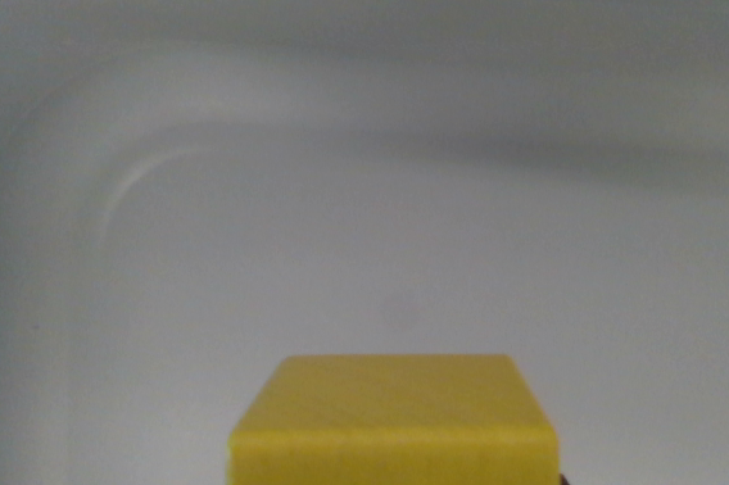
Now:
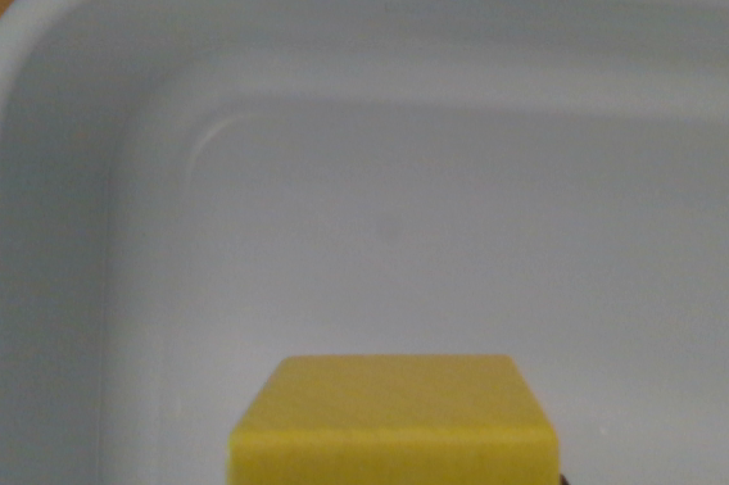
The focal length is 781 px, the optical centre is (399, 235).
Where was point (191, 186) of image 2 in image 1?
[104, 255]
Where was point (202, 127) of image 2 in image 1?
[119, 168]
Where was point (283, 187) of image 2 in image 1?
[241, 257]
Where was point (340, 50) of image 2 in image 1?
[327, 53]
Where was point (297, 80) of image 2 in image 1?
[261, 97]
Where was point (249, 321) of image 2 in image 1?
[192, 454]
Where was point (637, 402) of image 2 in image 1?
out of view
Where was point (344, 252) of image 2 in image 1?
[333, 351]
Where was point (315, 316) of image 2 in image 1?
hidden
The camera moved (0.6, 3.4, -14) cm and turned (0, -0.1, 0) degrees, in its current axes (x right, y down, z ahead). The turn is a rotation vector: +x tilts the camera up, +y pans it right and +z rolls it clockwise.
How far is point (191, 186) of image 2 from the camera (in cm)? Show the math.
Match in image 1: (104, 255)
Lens distortion: small
With the camera's turn undone = (104, 255) rotated by (0, 0.1, 0) degrees = (106, 255)
Shift in x = 106 − 191 = -85 px
Pixels from centre = 106 − 399 = -293 px
Depth = (focal length × move right − pixels from centre × move ahead) / shift = (781 × 0.6 − (-293) × (-14)) / (-85) = (468.6 − 4102) / (-85) = -3633.4 / (-85) = 42.7 cm
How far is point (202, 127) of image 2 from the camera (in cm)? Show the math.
Match in image 1: (119, 168)
Lens distortion: small
With the camera's turn undone = (119, 168) rotated by (0, 0.1, 0) degrees = (121, 168)
Shift in x = 121 − 202 = -81 px
Pixels from centre = 121 − 399 = -278 px
Depth = (focal length × move right − pixels from centre × move ahead) / shift = (781 × 0.6 − (-278) × (-14)) / (-81) = (468.6 − 3892) / (-81) = -3423.4 / (-81) = 42.3 cm
